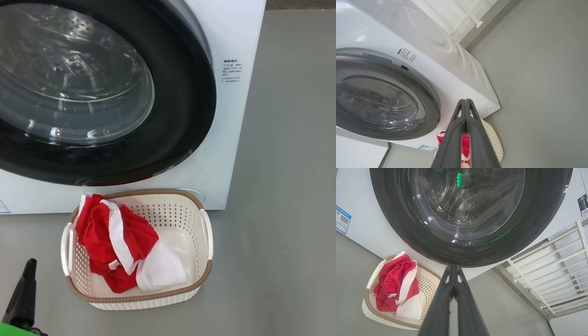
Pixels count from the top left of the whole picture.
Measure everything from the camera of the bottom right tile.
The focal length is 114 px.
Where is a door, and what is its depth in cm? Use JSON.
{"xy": [536, 226], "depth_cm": 29.9}
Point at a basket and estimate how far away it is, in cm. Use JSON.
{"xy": [430, 279], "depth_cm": 52.1}
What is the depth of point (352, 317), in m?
0.340
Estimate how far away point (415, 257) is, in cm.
47.2
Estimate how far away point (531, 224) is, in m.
0.301
